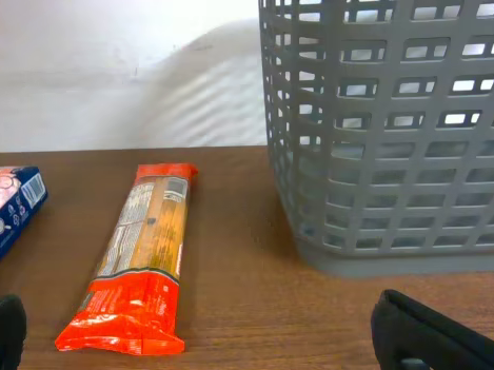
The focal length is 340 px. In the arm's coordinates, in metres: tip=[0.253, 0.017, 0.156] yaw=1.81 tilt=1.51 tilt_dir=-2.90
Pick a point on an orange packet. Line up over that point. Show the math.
Orange packet: at (123, 322)
Spot straight below the gripper: below the picture
Offset right in the picture ≈ -0.069 m
Offset up in the picture ≈ 0.110 m
Picture right, in the arm's axes = (cos(yaw), sin(yaw)) = (cos(1.81), sin(1.81)) = (-0.237, 0.972)
Picture up, in the arm's axes = (-sin(yaw), cos(yaw)) = (-0.972, -0.237)
Move = offset right * picture right + offset up * picture up = -0.069 * (-0.237, 0.972) + 0.110 * (-0.972, -0.237) = (-0.091, -0.093) m
Target = tip + move = (0.253, 0.017) + (-0.091, -0.093) = (0.162, -0.076) m
Distance to move = sqrt((-0.091)^2 + (-0.093)^2) = 0.130 m
Lined up already (within 0.02 m)? 0.130 >= 0.02, so no
